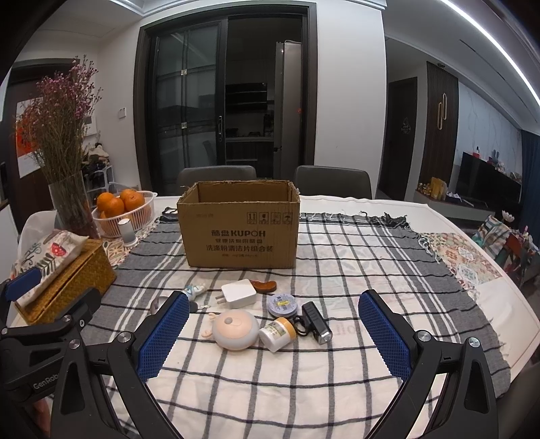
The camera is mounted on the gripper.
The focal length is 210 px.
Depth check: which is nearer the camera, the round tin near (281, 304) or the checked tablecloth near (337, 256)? The closer one is the round tin.
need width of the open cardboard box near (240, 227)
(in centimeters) 22.4 centimeters, roughly.
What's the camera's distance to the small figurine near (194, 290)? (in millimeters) 343 millimeters from the camera.
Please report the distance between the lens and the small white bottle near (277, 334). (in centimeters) It's 25.4 centimeters away.
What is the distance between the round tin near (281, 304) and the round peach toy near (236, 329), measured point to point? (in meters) Around 0.091 meters.
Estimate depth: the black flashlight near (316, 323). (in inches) Close to 11.2 inches.
